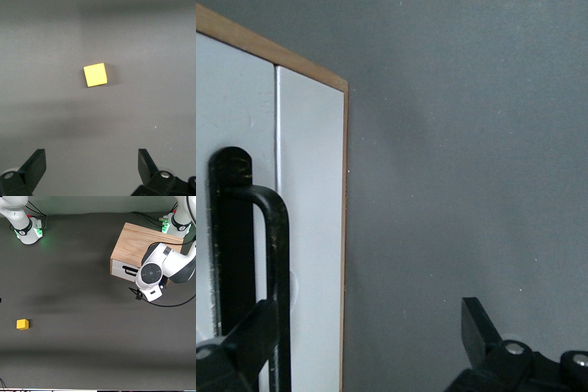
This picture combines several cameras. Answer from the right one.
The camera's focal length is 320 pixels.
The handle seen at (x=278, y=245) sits 61 mm from the gripper's fingertips.
